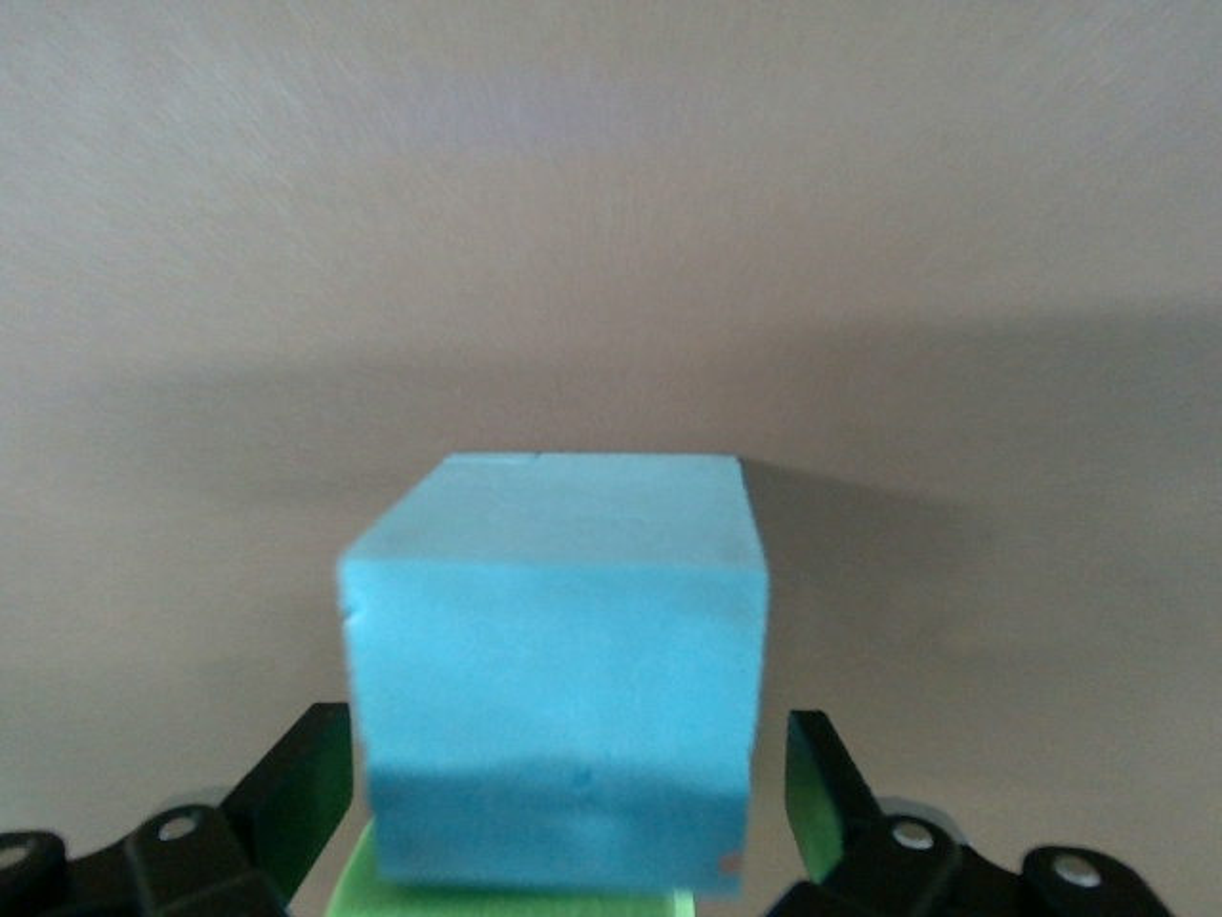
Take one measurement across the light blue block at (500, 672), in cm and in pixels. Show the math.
True span ≈ 5.9 cm
Edge pixels: (350, 670), (761, 676)
Span in pixels = √((761 − 350)² + (676 − 670)²) = 411 px
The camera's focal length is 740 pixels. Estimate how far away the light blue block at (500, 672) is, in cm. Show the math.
Depth = focal length × true span / span in pixels = 740 × 5.9 / 411 = 10.6 cm
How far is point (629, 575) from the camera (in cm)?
10.2
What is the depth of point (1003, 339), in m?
0.144
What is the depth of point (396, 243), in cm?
14.5
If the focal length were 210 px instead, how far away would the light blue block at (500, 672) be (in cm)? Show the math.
Depth = focal length × true span / span in pixels = 210 × 5.9 / 411 = 3.0 cm
